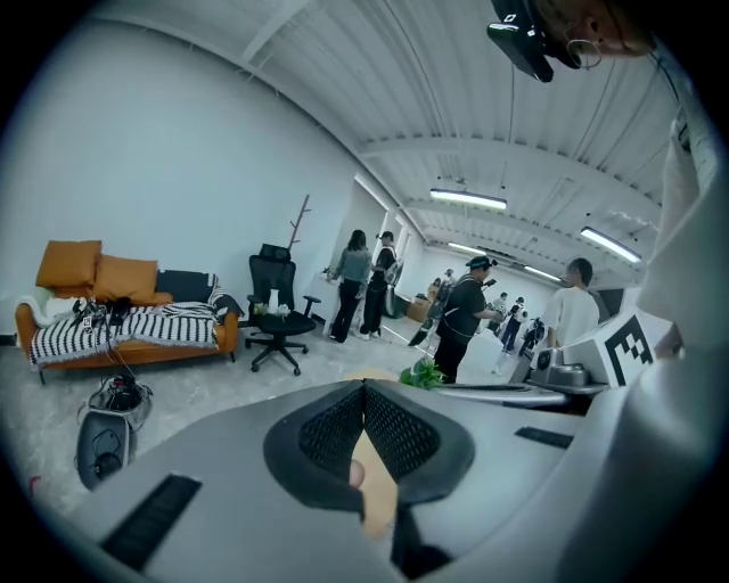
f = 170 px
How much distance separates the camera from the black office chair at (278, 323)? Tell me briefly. 140 centimetres from the camera.
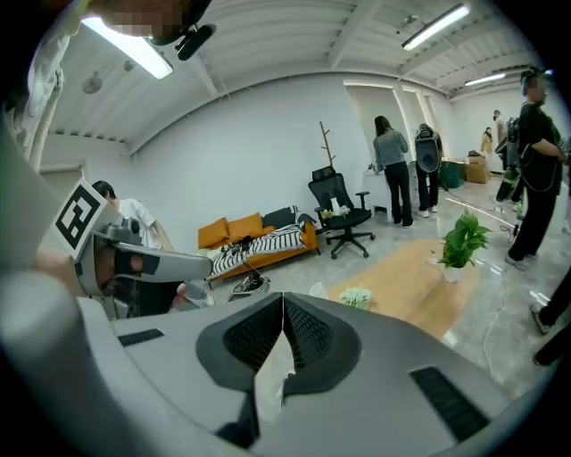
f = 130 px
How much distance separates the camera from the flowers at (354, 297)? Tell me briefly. 48 centimetres from the camera.
